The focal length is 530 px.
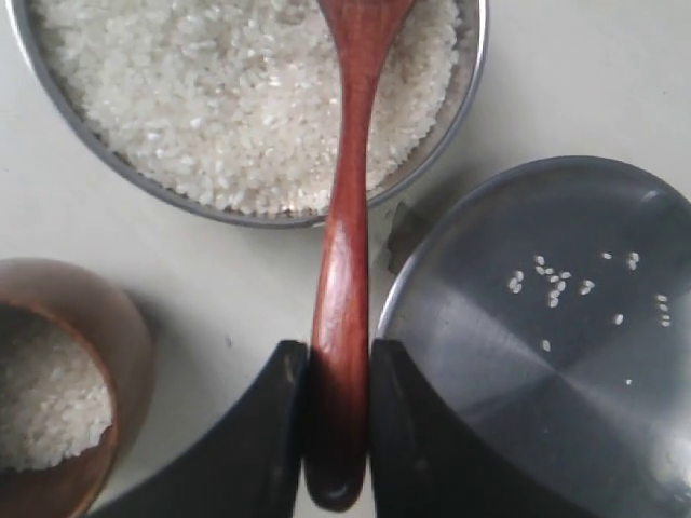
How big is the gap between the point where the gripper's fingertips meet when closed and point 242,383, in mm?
106

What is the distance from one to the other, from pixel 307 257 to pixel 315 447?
12.3cm

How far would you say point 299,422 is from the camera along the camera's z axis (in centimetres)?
9.5

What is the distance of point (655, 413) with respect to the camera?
0.267 meters

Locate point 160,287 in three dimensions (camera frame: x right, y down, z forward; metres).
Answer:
(-0.070, 0.019, 0.205)

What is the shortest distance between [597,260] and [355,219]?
18.0 cm

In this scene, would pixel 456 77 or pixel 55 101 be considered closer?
pixel 55 101

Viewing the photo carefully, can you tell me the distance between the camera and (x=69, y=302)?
13.6cm

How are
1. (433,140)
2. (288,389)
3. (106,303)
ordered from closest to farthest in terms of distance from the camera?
(288,389), (106,303), (433,140)

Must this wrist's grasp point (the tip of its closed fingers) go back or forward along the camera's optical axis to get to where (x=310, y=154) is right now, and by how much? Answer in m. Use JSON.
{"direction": "forward", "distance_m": 0.043}

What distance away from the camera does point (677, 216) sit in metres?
0.253

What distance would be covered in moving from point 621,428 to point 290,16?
24.3cm

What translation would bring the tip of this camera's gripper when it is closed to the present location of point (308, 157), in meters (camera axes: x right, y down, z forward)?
(-0.010, -0.057, 0.043)

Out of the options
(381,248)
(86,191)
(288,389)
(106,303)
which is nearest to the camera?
(288,389)

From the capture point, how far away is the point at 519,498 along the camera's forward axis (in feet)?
0.207

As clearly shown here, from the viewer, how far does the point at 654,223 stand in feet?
0.831

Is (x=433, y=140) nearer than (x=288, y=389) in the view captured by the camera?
No

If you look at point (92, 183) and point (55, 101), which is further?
point (92, 183)

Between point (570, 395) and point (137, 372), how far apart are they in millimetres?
200

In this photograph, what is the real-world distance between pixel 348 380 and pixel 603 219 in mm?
190

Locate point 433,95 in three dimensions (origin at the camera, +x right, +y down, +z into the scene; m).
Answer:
(0.030, -0.047, 0.177)

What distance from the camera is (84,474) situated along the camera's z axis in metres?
0.151

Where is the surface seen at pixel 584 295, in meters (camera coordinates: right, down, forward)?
(0.114, 0.027, 0.254)

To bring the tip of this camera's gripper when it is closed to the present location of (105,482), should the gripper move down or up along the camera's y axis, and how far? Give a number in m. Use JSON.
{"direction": "down", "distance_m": 0.027}

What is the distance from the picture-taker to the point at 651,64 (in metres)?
0.270

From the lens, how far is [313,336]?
0.364 ft

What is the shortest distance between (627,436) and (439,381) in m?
0.108
